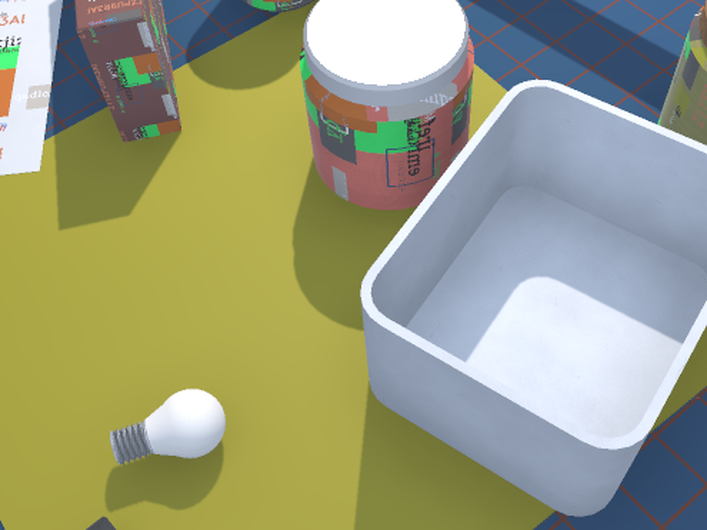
Is the separation between the bulb at (173, 429) and the camera under 0.9 meters?

Yes

Is the separation between the bin at (557, 289) and the camera under 0.24 meters?

No

Is the separation between the spot at (484, 490) and the camera under 0.2 meters?

No

Is the separation between the spot at (516, 420) and the camera under 0.2 meters?

No

Is the separation between the spot at (314, 9) and the camera under 0.6 meters?

Yes

Is the separation between the spot at (500, 105) and the camera under 0.2 meters?

No

Need depth of the spot at (649, 353) from the camera. A rough figure will do.

About 0.45 meters

